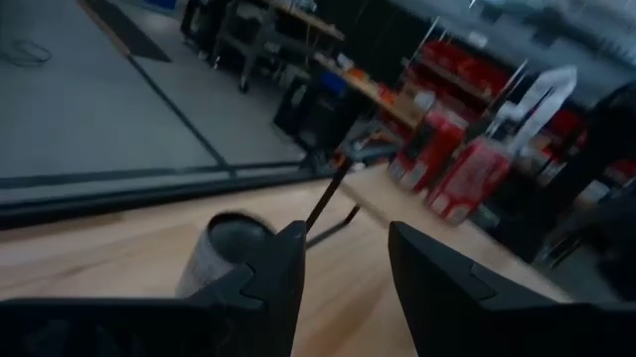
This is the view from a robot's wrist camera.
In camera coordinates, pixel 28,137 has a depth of 1.51 meters.
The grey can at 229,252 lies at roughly 0.20 meters from the camera.
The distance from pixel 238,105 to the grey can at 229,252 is 3.16 meters.
